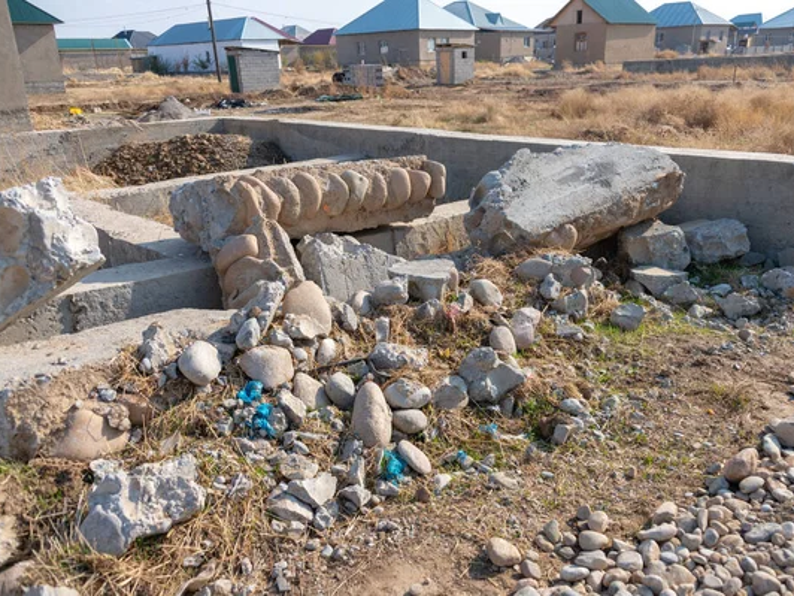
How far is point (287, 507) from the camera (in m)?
2.661
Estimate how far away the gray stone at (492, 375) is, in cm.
347.7
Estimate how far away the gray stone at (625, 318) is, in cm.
425.8
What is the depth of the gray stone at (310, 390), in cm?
321.9
